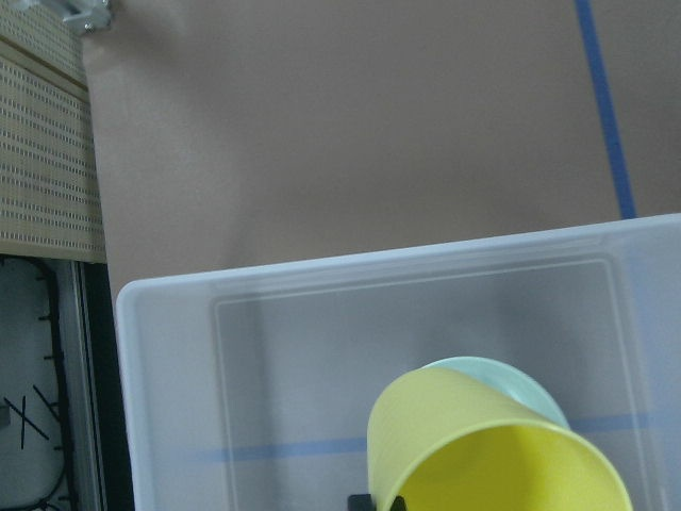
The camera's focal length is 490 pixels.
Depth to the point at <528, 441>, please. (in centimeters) 20.8 cm
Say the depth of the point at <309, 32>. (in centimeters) 38.7 cm
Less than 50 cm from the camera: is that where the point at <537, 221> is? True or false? True
